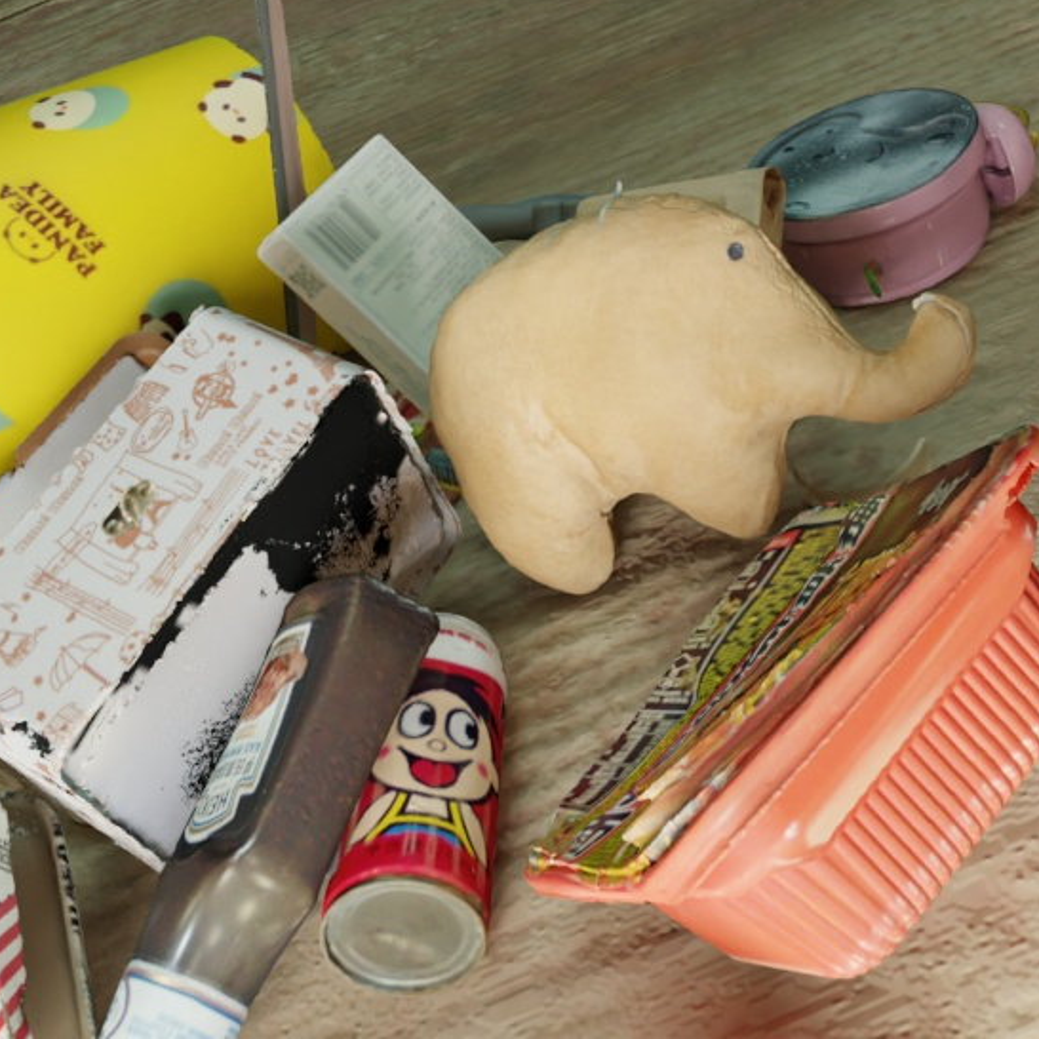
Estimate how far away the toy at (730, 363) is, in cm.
66.4
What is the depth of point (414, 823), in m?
0.58
